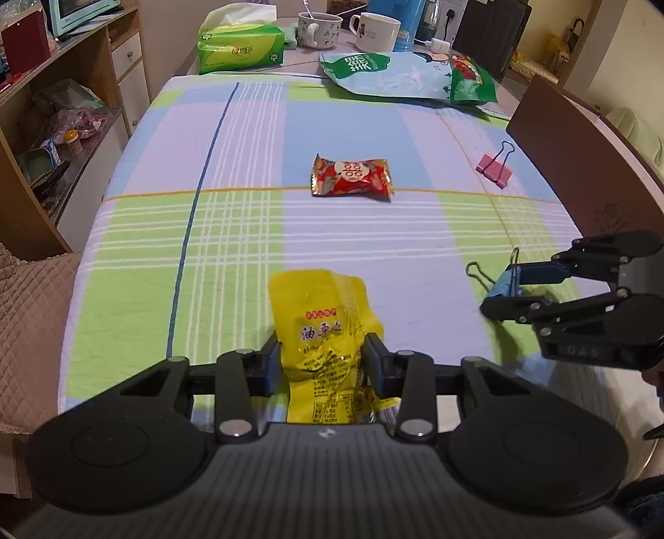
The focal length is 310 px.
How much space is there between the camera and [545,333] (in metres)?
0.142

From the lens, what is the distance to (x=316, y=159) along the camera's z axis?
0.261 metres

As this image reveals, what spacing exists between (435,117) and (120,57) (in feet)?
3.616

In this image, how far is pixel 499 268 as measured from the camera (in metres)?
0.241

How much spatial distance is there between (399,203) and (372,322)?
139mm

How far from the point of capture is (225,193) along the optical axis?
24.3 centimetres

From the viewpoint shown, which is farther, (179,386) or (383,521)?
(179,386)

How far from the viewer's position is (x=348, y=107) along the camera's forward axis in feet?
1.158

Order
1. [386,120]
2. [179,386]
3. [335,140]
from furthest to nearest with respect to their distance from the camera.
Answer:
[386,120], [335,140], [179,386]

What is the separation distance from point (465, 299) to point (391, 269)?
6.2 cm

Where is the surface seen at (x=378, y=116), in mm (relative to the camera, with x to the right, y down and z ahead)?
(64, -184, 351)

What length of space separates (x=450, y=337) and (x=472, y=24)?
1.140m

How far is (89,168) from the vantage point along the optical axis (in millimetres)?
693

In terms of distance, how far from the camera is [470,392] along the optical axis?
7.5cm

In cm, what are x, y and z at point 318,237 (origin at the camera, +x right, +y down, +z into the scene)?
(-0.6, -2.0, 23.0)

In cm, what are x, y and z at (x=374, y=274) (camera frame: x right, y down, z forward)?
(3.4, 0.8, 21.8)

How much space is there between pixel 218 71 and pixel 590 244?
51.0cm

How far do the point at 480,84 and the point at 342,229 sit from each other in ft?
1.217

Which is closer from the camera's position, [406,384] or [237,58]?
[406,384]

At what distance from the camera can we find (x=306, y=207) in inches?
9.67

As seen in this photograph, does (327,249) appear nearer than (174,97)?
Yes

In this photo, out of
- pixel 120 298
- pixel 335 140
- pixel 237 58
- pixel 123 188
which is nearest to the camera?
pixel 120 298

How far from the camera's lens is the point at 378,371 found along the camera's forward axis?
0.110 metres
